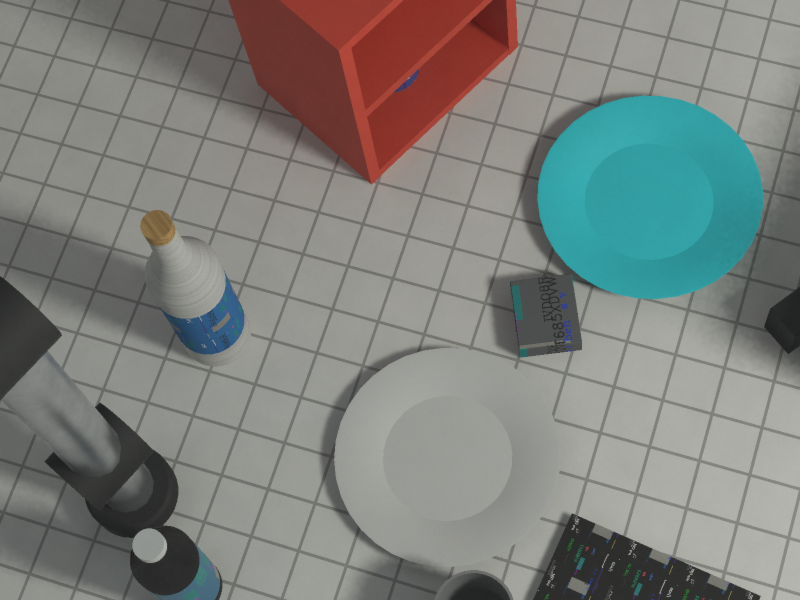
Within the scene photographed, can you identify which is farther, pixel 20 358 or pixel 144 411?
pixel 144 411

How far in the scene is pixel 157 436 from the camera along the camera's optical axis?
1.796m

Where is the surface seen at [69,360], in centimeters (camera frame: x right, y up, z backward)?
(-36.7, -6.7, -183.7)

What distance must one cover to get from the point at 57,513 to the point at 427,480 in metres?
0.399

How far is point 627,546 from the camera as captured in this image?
5.570ft

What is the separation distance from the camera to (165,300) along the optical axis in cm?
164.5

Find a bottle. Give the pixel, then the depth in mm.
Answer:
(194,293), 1638 mm

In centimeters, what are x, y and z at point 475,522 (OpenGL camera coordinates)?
(7.9, -23.2, -172.3)

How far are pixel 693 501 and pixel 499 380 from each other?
0.785ft

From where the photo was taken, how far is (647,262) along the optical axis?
181.3 cm

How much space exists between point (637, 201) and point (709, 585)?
1.425 ft

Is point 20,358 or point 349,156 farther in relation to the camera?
point 349,156

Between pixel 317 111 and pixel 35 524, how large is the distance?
21.33 inches

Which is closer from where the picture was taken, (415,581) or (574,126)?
(415,581)

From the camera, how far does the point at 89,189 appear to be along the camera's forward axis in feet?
6.272

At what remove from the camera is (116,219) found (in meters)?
1.895

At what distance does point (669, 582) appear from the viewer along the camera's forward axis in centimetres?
168.1

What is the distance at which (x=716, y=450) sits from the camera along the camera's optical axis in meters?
1.735
